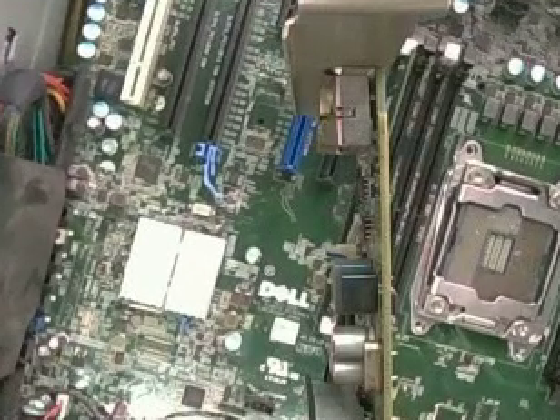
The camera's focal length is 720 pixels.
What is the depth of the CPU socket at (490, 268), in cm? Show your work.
Physical size ≈ 8.2 cm
Endpoints: (474, 329), (517, 175)
Size in pixels = √((517 − 474)² + (329 − 175)²) = 160 px
Depth = focal length × physical size ÷ size in pixels = 720 × 8.2 ÷ 160 = 36.9 cm
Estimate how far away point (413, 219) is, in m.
0.36
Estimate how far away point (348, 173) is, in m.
0.36
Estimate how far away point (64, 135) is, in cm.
32.8
